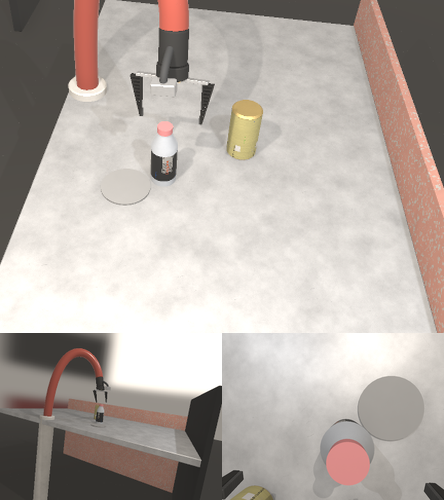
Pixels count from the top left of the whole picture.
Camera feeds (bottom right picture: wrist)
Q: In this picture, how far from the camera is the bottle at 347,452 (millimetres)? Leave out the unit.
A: 102
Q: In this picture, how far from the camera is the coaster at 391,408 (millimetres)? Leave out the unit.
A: 231
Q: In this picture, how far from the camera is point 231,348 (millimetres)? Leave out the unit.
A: 255
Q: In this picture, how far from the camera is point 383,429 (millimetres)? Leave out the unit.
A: 232
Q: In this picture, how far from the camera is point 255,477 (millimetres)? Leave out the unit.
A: 255
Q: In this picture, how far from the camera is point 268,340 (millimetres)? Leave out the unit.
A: 249
